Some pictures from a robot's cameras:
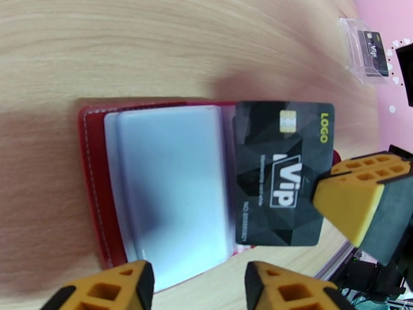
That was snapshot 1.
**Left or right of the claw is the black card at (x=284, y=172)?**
right

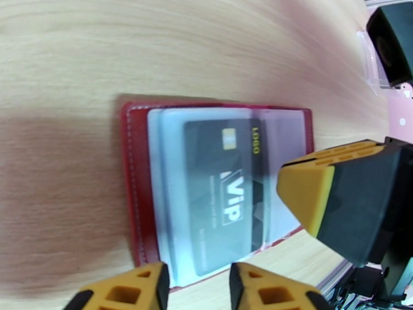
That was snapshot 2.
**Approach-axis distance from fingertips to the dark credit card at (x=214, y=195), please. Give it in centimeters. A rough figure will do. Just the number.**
4

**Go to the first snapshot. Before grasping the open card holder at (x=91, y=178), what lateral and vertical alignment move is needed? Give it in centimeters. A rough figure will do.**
left: 5, then up: 3

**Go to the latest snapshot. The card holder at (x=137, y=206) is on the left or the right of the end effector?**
left

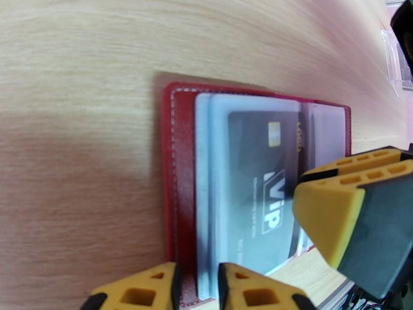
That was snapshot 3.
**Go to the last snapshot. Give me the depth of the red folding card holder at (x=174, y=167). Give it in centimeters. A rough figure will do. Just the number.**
8

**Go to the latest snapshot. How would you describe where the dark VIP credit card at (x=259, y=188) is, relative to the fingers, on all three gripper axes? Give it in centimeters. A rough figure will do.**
right: 3, then up: 3, then forward: 2

